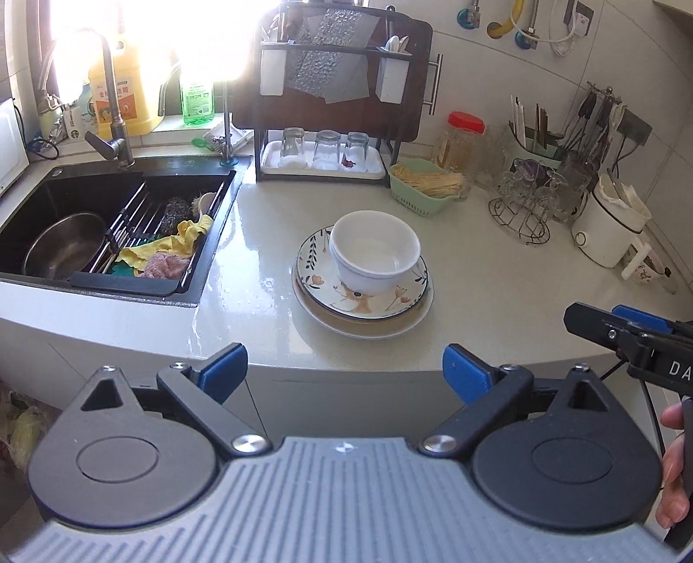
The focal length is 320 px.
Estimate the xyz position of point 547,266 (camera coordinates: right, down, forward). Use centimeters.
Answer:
(42.5, -1.4, 59.5)

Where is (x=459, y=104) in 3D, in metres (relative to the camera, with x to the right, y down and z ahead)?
(0.280, -0.419, 0.698)

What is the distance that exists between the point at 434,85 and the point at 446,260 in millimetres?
413

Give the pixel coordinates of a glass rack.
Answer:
(322, 173)

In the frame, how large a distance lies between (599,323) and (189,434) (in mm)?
200

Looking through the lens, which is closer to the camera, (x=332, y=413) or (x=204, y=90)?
(x=332, y=413)

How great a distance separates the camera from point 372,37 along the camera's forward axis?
1.602 feet

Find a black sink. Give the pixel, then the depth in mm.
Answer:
(100, 225), 703 mm

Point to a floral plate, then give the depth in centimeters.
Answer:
(320, 276), 45.7 centimeters

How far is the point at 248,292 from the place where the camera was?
45.5 centimetres

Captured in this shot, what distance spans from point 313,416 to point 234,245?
30.5cm

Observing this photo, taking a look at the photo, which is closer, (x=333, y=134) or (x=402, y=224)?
(x=402, y=224)

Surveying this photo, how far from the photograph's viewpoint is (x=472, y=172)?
2.228 ft

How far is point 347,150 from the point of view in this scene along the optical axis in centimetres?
68.7

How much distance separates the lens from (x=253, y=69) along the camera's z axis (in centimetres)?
48.6

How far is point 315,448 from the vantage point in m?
0.06

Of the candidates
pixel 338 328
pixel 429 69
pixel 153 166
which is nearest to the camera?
pixel 338 328

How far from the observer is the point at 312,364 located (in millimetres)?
392

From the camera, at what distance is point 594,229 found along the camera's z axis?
1.998 feet

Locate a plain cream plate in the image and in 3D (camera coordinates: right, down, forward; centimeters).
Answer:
(367,326), at (2.6, 6.7, 40.0)

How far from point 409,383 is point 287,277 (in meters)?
0.24
